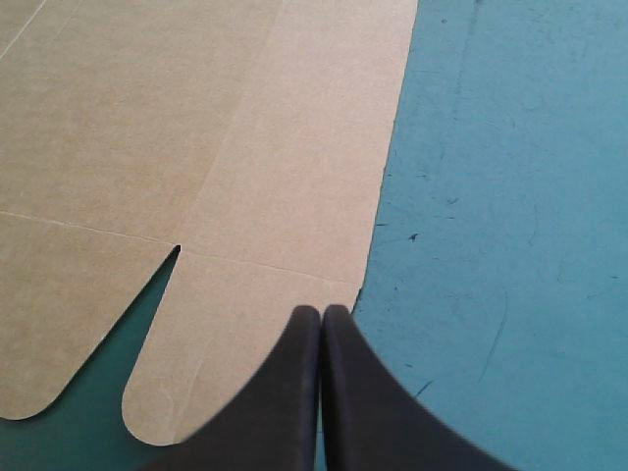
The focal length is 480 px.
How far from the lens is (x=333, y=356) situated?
9.3 cm

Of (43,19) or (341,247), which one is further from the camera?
(43,19)

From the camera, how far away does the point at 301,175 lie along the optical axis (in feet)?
0.942

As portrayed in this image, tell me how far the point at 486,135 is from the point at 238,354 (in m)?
0.195

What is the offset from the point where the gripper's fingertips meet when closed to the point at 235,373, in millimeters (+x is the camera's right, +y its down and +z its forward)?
(-38, 44, 108)

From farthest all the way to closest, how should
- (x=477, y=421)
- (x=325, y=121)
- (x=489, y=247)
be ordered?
(x=325, y=121) → (x=489, y=247) → (x=477, y=421)

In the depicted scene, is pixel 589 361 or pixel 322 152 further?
pixel 322 152

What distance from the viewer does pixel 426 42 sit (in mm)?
344

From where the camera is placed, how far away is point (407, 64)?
334mm

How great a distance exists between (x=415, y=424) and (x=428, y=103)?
0.271 meters

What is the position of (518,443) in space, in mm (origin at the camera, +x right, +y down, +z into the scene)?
(90, 101, 214)

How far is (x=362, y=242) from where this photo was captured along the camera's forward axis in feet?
0.866

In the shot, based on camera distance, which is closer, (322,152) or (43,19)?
(322,152)

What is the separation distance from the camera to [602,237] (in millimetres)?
264

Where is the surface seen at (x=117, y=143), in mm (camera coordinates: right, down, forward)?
(-121, -43, 301)

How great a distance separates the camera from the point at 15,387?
0.749 feet

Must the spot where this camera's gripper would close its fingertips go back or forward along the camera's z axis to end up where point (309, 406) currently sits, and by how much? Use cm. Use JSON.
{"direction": "back", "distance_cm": 4.6}

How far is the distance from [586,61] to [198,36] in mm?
269

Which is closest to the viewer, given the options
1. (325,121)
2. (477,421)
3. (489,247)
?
(477,421)

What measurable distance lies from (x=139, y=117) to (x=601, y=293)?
28.4cm

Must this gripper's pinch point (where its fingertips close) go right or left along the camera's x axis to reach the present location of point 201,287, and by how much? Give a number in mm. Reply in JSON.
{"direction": "left", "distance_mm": 59}

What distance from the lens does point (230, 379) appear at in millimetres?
229

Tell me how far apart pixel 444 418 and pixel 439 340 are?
0.035 metres

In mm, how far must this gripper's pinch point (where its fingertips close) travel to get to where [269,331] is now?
123

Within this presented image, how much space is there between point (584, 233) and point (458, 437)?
0.236 metres

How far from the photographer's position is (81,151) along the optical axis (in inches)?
11.73

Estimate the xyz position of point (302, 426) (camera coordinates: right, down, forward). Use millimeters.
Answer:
(-1, 31, 70)
